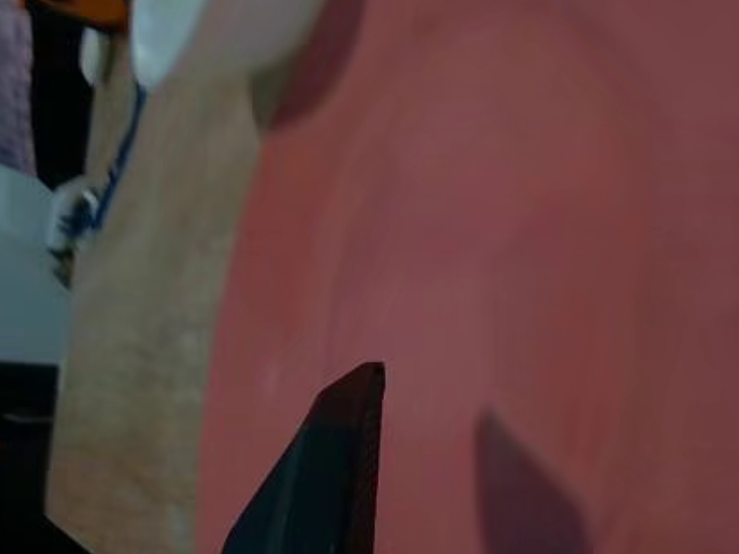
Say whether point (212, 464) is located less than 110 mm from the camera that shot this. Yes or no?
No.
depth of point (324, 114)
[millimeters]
Its depth is about 214 mm.
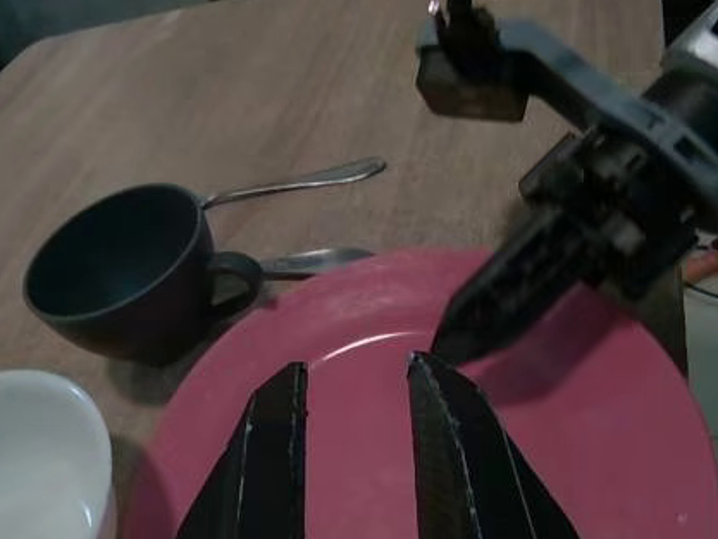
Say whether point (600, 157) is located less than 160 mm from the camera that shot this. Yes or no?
No.
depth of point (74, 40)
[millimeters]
Its depth is about 778 mm.
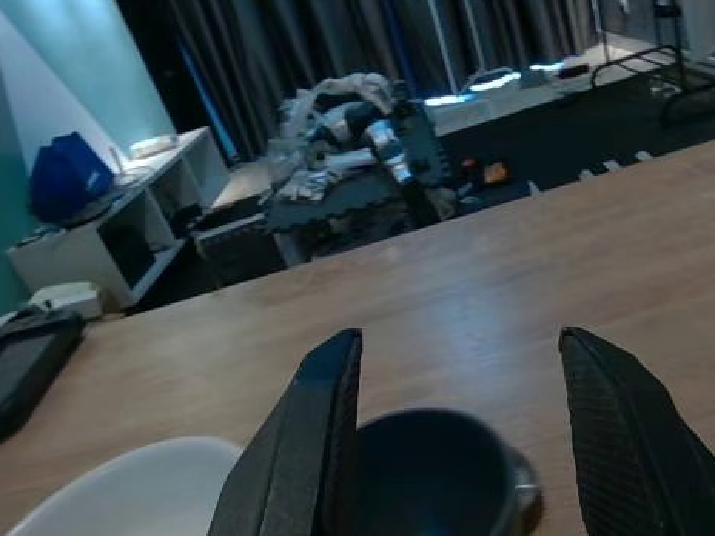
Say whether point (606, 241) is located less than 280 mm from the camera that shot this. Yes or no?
No.
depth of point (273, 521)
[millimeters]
Its depth is about 68 mm.
